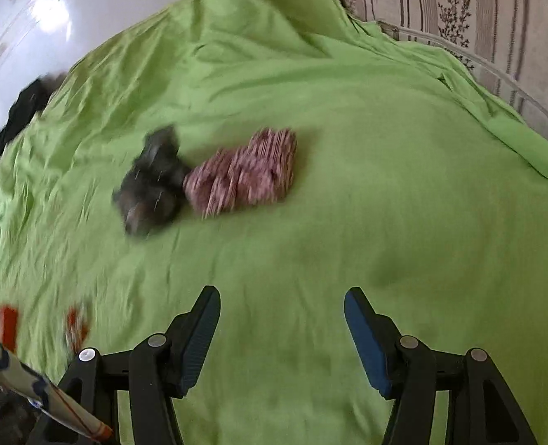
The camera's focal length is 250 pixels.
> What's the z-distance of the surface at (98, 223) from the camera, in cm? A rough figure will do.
27 cm
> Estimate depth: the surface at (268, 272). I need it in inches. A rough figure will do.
6 in
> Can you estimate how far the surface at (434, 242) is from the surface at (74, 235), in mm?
415 mm
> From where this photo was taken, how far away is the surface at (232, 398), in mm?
123 mm
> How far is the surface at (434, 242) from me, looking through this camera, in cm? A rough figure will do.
13 cm
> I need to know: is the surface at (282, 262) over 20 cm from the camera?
No
